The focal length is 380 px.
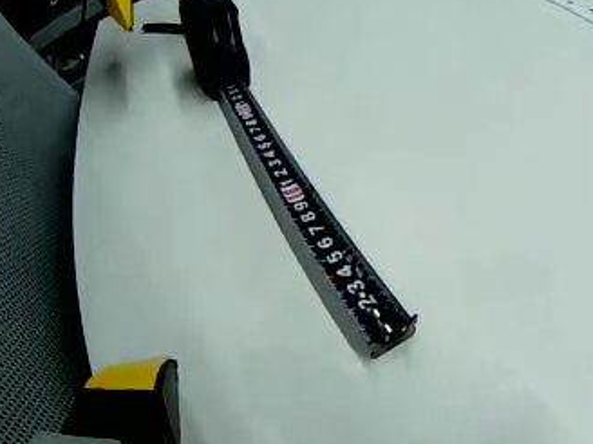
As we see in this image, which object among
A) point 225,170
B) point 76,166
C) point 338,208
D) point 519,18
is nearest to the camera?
point 338,208

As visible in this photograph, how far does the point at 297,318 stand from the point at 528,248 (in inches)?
5.21

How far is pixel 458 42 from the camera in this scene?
12.47 inches

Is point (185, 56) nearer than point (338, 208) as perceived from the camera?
No

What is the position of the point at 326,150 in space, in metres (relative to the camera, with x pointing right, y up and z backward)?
(0.020, 0.048, -0.256)

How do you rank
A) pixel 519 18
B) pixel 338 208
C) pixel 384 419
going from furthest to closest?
pixel 519 18 → pixel 338 208 → pixel 384 419

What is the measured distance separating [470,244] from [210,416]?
0.544 ft

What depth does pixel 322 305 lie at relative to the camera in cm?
19.3

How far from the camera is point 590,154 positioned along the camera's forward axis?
0.696 feet

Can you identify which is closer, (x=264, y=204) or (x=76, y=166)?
(x=264, y=204)

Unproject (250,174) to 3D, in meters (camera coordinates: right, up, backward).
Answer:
(-0.032, 0.031, -0.256)

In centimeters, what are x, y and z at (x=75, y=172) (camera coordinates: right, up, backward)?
(-20.2, 3.7, -30.2)

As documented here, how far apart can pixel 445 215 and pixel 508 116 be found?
0.364 feet

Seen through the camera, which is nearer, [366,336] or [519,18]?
[366,336]

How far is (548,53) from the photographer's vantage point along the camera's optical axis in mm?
290

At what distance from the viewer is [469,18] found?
343mm

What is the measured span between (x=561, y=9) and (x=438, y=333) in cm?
45.3

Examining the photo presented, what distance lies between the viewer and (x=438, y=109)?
263 millimetres

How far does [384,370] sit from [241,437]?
77 mm

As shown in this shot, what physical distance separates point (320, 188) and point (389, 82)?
0.12 m

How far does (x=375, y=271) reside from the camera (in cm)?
18.0

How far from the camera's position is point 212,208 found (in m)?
0.24

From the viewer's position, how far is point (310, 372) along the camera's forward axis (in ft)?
0.57
